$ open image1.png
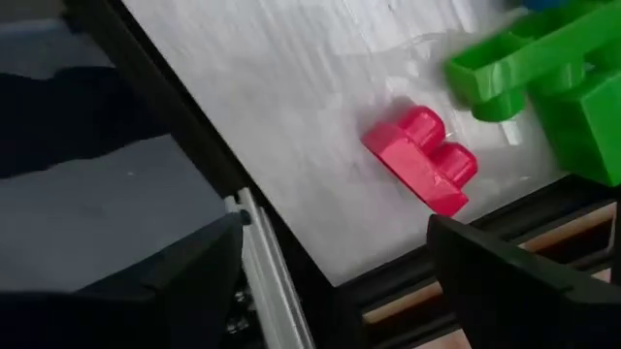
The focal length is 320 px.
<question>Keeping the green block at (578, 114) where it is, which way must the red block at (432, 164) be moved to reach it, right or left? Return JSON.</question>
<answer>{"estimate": "right"}</answer>
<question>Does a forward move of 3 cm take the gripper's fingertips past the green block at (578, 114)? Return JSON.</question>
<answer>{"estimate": false}</answer>
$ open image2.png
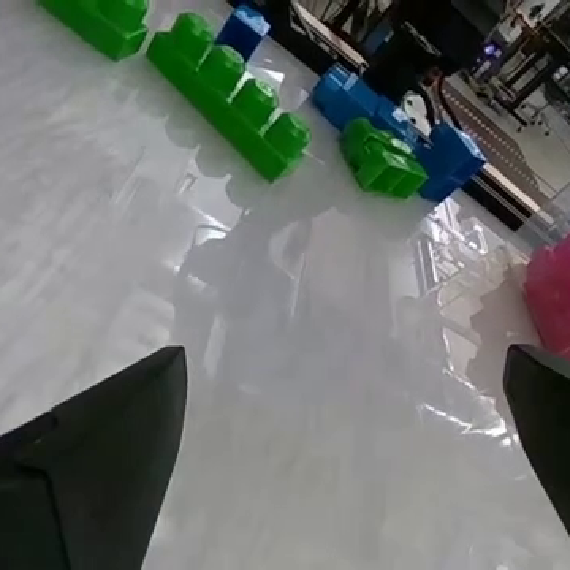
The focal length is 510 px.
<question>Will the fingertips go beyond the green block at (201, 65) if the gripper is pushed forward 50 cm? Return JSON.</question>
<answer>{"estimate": true}</answer>
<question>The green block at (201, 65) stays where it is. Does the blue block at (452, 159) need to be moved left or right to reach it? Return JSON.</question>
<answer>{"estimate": "left"}</answer>
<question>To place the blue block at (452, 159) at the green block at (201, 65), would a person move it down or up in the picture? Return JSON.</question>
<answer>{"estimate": "up"}</answer>
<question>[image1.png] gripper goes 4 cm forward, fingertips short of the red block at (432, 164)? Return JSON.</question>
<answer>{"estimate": true}</answer>
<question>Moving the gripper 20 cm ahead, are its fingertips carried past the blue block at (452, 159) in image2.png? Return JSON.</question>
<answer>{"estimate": false}</answer>
